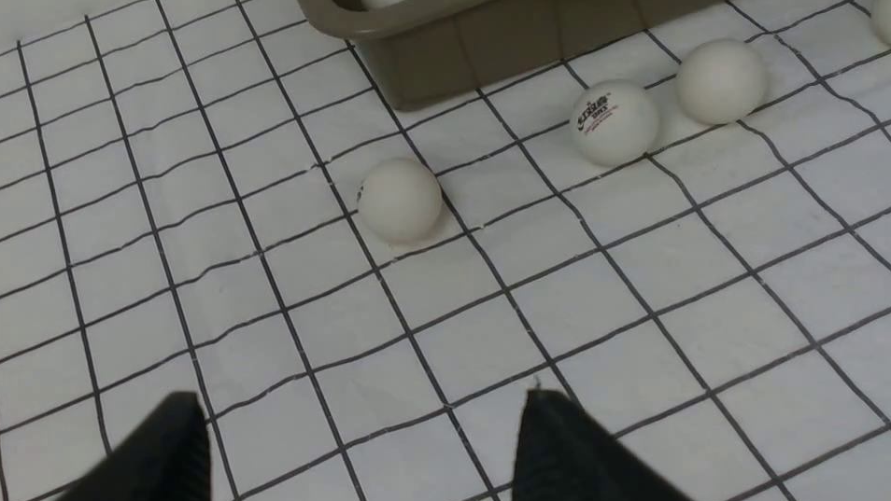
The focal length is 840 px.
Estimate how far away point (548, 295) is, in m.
0.377
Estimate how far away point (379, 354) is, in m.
0.374
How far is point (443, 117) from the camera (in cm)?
45.1
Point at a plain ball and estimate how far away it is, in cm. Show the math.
Pixel: (399, 204)
Edge pixels: (371, 171), (430, 229)
Size in pixels = sqrt((430 - 371)^2 + (229 - 171)^2) = 83 px
Actual size: about 3.9 cm
Depth = focal length * actual size / size in pixels = 840 * 3.9 / 83 = 39.5 cm
